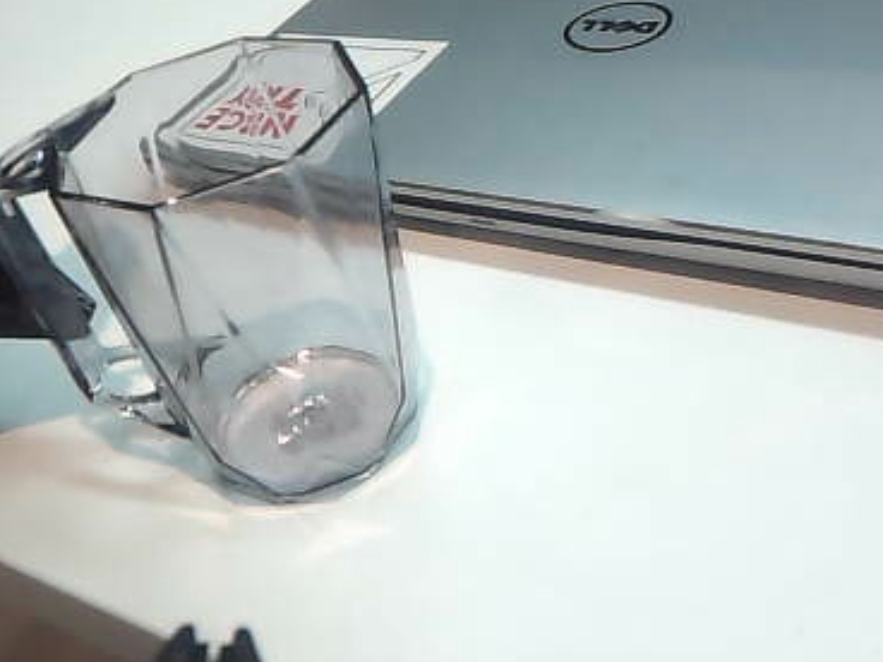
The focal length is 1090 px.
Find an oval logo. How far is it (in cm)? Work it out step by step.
Location: (617, 25)
Edges: (567, 27), (668, 27)
Size in the image = 668 - 567 = 101 px
True size ≈ 3.8 cm
Distance = focal length · true size / size in the image = 1090 · 3.8 / 101 = 41.0 cm
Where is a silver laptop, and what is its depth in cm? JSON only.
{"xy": [793, 89], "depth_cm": 34.8}
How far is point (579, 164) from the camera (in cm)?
34.8
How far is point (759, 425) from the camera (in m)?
0.270
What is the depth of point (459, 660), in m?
0.238
